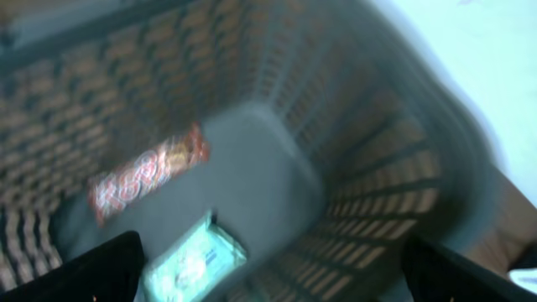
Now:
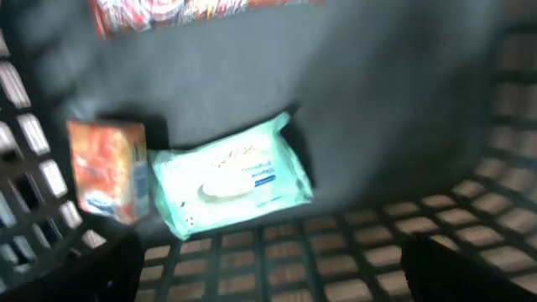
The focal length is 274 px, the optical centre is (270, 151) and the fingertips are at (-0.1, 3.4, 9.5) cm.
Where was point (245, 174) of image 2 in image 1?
[198, 260]
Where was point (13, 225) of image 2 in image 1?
out of view
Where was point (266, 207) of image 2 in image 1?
[218, 275]
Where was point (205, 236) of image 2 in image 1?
out of view
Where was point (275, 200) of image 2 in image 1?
[222, 269]
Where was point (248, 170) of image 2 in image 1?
[199, 257]
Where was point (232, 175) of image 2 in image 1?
[190, 265]
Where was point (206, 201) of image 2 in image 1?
[182, 289]
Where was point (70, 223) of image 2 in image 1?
out of view
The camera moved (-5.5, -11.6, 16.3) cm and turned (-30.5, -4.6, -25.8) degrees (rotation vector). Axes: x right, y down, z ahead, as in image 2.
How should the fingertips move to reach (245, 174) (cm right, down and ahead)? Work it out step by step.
Same point in image 1: (198, 260)
Lens distortion: small
Without the rotation = (198, 260) rotated by (30.5, 4.6, 25.8) degrees = (217, 78)
Disparity in y = 78 − 174 = -96 px
Pixels from centre = 78 − 151 = -73 px
Depth = (focal length × move down − pixels from centre × move ahead) / disparity = (274 × (-11.6) − (-73) × 16.3) / (-96) = (-3178.4 − (-1189.9)) / (-96) = -1988.5 / (-96) = 20.7 cm
Right of the camera = (x − centre x) × depth / focal length = (245 − 270) × 20.7 / 274 = -1.9 cm
Down from the camera = (y − centre y) × depth / focal length = (174 − 151) × 20.7 / 274 = 1.7 cm
Offset = (right, down, depth) − fingertips = (-1.9, 1.7, 20.7) − (-0.1, 3.4, 9.5) = (-1.8, -1.7, 11.2) cm
Between the fingers? no
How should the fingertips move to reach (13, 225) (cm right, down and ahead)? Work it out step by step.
Same point in image 1: out of view, so can't triangulate
Depth by eye ≈ 17.0 cm
Right of the camera ≈ -16.1 cm
Down from the camera ≈ 4.6 cm
Offset = (right, down, depth) − fingertips = (-16.1, 4.6, 17.0) − (-0.1, 3.4, 9.5) = (-16.0, 1.2, 7.5) cm
Between the fingers? no
